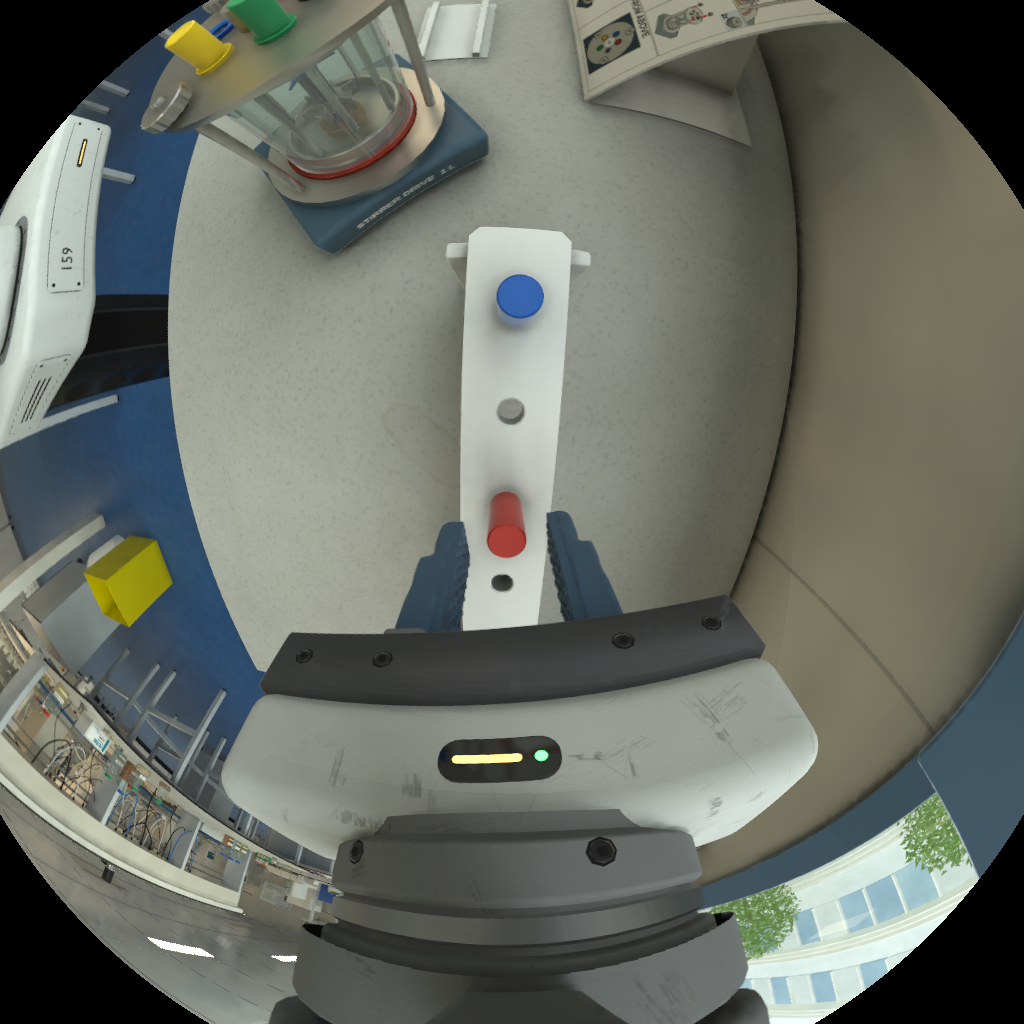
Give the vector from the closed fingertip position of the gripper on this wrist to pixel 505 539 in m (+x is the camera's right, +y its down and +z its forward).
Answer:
(-0.001, 0.001, -0.004)

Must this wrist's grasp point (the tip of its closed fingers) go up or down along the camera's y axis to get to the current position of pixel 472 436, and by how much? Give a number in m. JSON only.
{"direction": "up", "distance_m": 0.050}

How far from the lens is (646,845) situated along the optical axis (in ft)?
0.094

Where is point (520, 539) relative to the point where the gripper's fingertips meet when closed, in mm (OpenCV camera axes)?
(6, 1, -3)

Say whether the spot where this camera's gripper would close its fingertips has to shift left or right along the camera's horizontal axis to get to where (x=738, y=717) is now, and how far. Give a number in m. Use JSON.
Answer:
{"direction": "right", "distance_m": 0.040}

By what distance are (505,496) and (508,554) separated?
36 mm

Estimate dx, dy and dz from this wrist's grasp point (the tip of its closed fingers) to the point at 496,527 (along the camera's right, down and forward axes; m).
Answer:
(-0.005, -0.004, -0.006)

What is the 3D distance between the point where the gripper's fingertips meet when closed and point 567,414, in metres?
0.187

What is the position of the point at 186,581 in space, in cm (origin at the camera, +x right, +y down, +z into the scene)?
(-177.0, 37.8, 135.4)

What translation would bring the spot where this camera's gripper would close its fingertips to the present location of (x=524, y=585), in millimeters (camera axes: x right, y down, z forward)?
(10, 35, 56)

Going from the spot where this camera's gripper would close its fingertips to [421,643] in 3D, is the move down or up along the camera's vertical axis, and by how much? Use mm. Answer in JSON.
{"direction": "down", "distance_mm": 18}

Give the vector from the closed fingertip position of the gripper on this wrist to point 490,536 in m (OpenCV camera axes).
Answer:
(-0.007, 0.000, -0.004)

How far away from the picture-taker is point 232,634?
150.0cm

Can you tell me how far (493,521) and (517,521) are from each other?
1.1 cm

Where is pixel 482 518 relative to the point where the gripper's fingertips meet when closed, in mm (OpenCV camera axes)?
(-14, -7, 36)

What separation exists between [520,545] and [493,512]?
23 millimetres

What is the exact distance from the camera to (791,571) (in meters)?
0.308

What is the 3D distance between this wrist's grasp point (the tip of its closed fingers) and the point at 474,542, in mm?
47

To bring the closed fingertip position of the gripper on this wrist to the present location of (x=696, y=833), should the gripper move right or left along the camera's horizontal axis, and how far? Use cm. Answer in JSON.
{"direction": "right", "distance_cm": 3.5}

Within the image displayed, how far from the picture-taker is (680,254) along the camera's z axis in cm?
24.8
